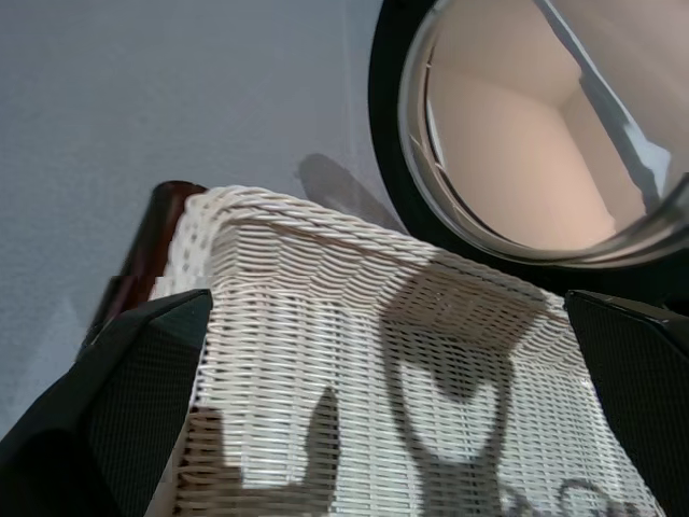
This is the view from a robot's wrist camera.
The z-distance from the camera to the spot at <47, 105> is 0.628 m.
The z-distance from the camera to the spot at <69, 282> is 0.526 m.
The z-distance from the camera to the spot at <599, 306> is 0.093 m.
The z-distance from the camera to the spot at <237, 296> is 0.229 m.
